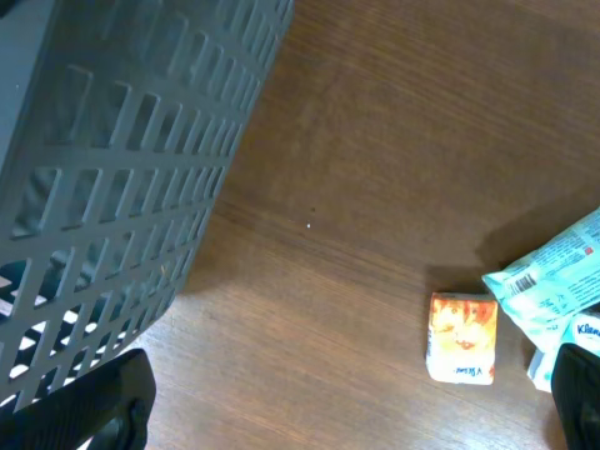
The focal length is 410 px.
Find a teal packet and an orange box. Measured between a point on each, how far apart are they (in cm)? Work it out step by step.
Teal packet: at (593, 264), depth: about 31.7 cm
Orange box: at (461, 330), depth: about 34.5 cm
Gap in the image plane: about 11.3 cm
Depth gap = 34.5 - 31.7 = 2.8 cm
Straight-line distance = sqrt(gap in the image plane^2 + depth gap^2) = sqrt(11.3^2 + 2.8^2) = 11.6 cm
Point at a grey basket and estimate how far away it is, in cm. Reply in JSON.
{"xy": [111, 89], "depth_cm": 16.0}
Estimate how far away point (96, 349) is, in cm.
25.6
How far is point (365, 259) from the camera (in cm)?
37.4
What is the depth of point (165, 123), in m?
0.21
